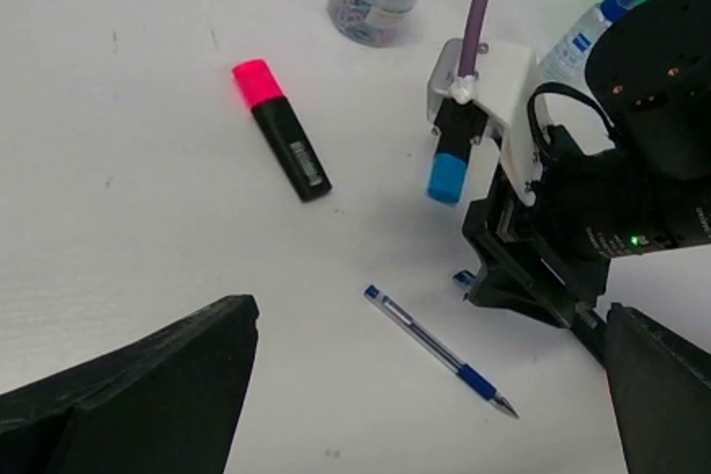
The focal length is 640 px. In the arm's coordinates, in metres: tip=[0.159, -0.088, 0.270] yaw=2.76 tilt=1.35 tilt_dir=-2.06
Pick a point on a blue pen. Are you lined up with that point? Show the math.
Blue pen: at (375, 295)
Going straight down, the gripper lands at: (237, 449)
Gap right in the image: about 0.073 m
Gap up in the image: about 0.105 m
Image right, in the arm's axes = (cos(yaw), sin(yaw)) = (cos(2.76), sin(2.76)) = (-0.928, 0.372)
Image up, in the arm's axes = (-sin(yaw), cos(yaw)) = (-0.372, -0.928)
Move = gap right * image right + gap up * image up = 0.073 * (-0.928, 0.372) + 0.105 * (-0.372, -0.928) = (-0.107, -0.070) m
New position = tip + move = (0.159, -0.088) + (-0.107, -0.070) = (0.052, -0.158) m
Distance to move = sqrt((-0.107)^2 + (-0.070)^2) = 0.128 m
Lined up (within 0.02 m)? 0.128 >= 0.02, so no
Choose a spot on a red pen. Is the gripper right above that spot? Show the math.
Red pen: at (268, 105)
Going straight down, the gripper lands at: (237, 449)
Gap right in the image: about -0.015 m (measured parallel to the ground, though from here the point appears right of the landing spot)
Gap up in the image: about 0.220 m
Image right, in the arm's axes = (cos(yaw), sin(yaw)) = (cos(2.76), sin(2.76)) = (-0.928, 0.372)
Image up, in the arm's axes = (-sin(yaw), cos(yaw)) = (-0.372, -0.928)
Move = gap right * image right + gap up * image up = -0.015 * (-0.928, 0.372) + 0.220 * (-0.372, -0.928) = (-0.068, -0.210) m
New position = tip + move = (0.159, -0.088) + (-0.068, -0.210) = (0.091, -0.298) m
Distance to move = sqrt((-0.068)^2 + (-0.210)^2) = 0.221 m
Lined up (within 0.02 m)? 0.221 >= 0.02, so no
